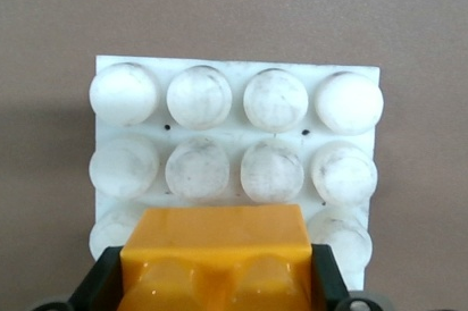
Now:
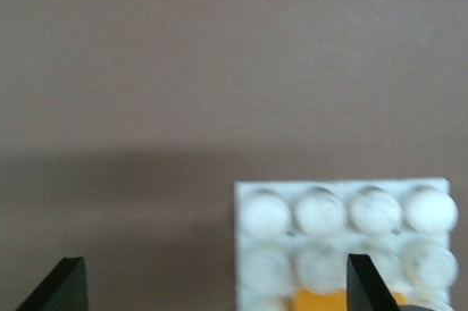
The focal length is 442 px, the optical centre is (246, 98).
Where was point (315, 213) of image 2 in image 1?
[189, 95]
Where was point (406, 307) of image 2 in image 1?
[304, 225]
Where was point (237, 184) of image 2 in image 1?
[100, 58]
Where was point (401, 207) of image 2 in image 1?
[311, 96]
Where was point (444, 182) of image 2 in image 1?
[376, 71]
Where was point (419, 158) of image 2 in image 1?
[345, 37]
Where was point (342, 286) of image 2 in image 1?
[221, 195]
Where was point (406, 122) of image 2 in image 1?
out of view
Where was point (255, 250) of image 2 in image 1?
[106, 139]
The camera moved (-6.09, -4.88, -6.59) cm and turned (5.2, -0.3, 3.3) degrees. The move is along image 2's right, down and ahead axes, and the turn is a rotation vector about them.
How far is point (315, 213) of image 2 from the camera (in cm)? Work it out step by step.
Match in image 1: (189, 95)
Lens distortion: small
Without the rotation = (189, 95) rotated by (-5.2, 0.3, -3.3) degrees = (192, 138)
Disparity in x = 192 − 315 = -123 px
Pixels from centre = 192 − 246 = -54 px
Depth = (focal length × move right − pixels from centre × move ahead) / disparity = (442 × (-6.09) − (-54) × (-6.59)) / (-123) = (-2691.78 − 355.86) / (-123) = -3047.64 / (-123) = 24.8 cm
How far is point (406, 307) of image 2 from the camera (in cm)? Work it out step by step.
Match in image 1: (304, 225)
Lens distortion: small
Without the rotation = (304, 225) rotated by (-5.2, 0.3, -3.3) degrees = (317, 266)
Disparity in x = 317 − 406 = -89 px
Pixels from centre = 317 − 246 = 71 px
Depth = (focal length × move right − pixels from centre × move ahead) / disparity = (442 × (-6.09) − 71 × (-6.59)) / (-89) = (-2691.78 − (-467.89)) / (-89) = -2223.89 / (-89) = 25.0 cm
